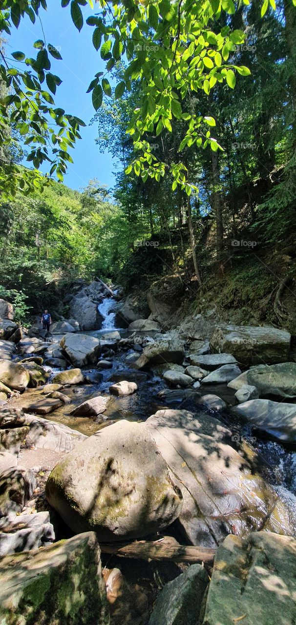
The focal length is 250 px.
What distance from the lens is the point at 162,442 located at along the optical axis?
3.51 metres

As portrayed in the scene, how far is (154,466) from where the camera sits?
2.69 metres

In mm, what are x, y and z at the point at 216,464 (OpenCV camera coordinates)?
(918, 2029, 3285)

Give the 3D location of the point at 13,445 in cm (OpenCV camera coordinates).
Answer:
(-193, 191, 353)

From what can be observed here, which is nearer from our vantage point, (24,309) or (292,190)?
(292,190)

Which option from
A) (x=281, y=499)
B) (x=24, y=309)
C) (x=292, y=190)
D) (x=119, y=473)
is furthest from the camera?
(x=24, y=309)

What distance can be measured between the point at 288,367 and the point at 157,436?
3.62 meters

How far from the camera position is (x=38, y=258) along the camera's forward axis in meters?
18.5

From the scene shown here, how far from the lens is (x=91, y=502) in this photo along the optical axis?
7.50 feet

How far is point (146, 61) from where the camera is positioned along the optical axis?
1641mm

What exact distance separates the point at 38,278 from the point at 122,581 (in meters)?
18.2

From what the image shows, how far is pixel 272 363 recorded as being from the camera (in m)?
6.41

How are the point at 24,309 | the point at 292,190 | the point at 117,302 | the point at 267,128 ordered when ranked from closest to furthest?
1. the point at 292,190
2. the point at 267,128
3. the point at 24,309
4. the point at 117,302

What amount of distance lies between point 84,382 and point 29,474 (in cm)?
465

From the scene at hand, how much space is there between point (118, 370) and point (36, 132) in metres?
7.10

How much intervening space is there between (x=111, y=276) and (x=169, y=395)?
72.9 feet

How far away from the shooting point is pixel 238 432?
4363mm

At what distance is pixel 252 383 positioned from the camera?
5.61 meters

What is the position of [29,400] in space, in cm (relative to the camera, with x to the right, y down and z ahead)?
(-298, 221, 616)

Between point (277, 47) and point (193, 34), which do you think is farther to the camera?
point (277, 47)

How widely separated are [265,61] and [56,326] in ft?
50.2

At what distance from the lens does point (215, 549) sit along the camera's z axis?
2.17m

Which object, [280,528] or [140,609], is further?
[280,528]
